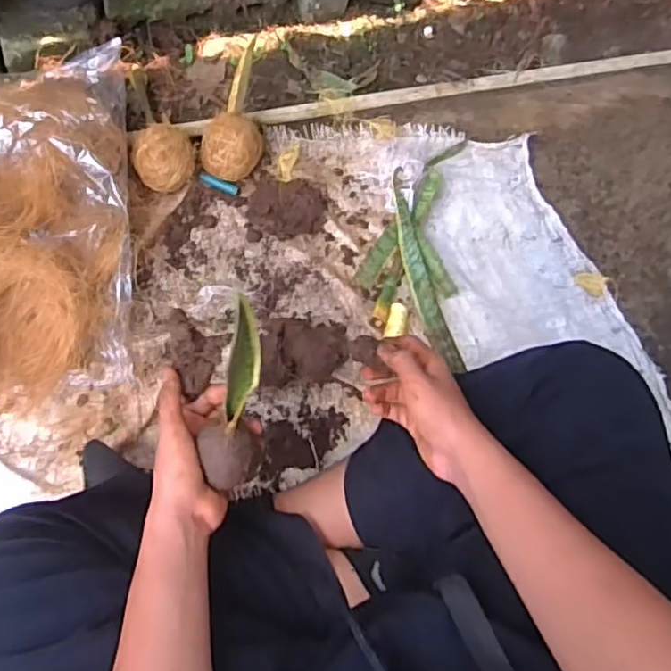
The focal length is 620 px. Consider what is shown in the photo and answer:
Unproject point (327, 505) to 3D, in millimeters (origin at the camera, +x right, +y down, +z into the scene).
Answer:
(-17, 161, 658)

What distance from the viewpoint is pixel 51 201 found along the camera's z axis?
673 millimetres

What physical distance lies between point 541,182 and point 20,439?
2.550ft

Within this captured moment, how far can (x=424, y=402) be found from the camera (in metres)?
0.564

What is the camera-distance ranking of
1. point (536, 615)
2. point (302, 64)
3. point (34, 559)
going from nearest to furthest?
point (34, 559)
point (536, 615)
point (302, 64)

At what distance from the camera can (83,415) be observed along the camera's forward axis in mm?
689

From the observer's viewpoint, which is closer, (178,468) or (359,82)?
(178,468)

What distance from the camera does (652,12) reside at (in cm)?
105.9

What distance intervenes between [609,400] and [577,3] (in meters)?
0.742

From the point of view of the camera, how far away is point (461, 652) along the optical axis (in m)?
0.521

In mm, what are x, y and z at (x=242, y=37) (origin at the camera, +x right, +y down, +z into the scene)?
(-147, -469, 898)

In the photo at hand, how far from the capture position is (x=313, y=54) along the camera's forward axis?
0.914 meters

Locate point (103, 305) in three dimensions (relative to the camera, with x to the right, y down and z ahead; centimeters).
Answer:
(-27.7, -3.7, 69.8)

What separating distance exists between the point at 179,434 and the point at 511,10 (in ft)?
2.876

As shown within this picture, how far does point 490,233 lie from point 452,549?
0.451m

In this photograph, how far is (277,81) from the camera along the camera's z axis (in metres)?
0.891

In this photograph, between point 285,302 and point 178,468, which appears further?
point 285,302

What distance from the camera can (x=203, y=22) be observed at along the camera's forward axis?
88.6cm

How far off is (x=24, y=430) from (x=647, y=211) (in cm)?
89.2

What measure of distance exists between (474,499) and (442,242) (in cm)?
42.1

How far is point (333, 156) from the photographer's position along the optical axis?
873 mm

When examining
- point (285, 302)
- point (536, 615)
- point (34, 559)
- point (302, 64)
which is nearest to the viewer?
point (34, 559)

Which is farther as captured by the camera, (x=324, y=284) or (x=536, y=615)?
(x=324, y=284)
